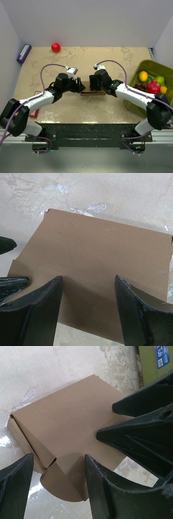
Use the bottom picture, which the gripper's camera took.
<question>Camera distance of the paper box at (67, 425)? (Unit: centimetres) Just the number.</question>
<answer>17.6</answer>
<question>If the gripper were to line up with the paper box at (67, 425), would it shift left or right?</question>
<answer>right</answer>
